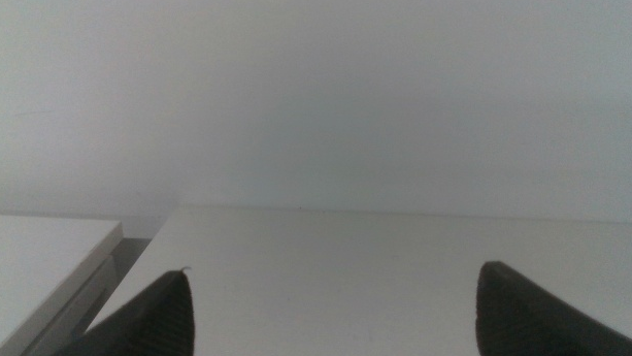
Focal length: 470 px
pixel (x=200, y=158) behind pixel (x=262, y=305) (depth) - 18.2 cm.
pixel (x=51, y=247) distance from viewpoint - 55.5 cm.
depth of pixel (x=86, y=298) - 52.2 cm.
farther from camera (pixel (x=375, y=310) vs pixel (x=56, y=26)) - Pixel (x=56, y=26).
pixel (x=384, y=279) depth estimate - 50.6 cm.
